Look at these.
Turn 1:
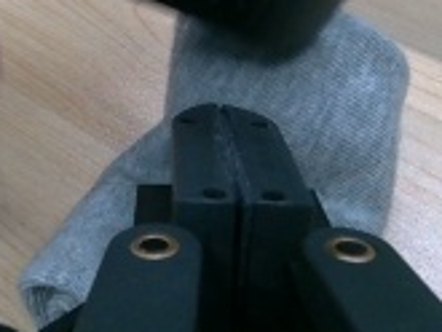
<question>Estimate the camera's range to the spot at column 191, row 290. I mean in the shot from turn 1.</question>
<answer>Around 6.3 cm.</answer>
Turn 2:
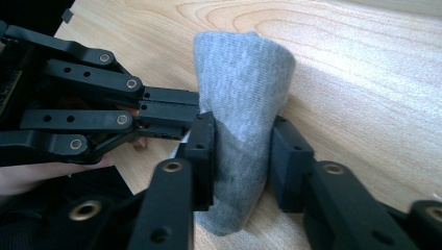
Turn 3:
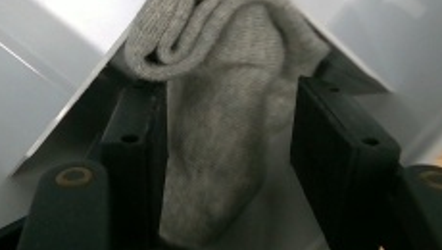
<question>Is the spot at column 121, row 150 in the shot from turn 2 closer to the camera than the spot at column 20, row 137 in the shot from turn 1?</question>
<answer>No.</answer>
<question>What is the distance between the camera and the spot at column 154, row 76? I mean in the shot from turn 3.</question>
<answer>Around 9.3 cm.</answer>
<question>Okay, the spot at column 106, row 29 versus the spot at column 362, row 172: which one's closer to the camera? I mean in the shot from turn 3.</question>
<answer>The spot at column 362, row 172.</answer>
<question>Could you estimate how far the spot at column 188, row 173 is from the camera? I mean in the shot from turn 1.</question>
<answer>Around 8.0 cm.</answer>
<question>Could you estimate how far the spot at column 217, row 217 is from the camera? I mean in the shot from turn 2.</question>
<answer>Around 8.4 cm.</answer>
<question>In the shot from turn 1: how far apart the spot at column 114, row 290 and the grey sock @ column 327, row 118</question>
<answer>Around 5.1 cm.</answer>
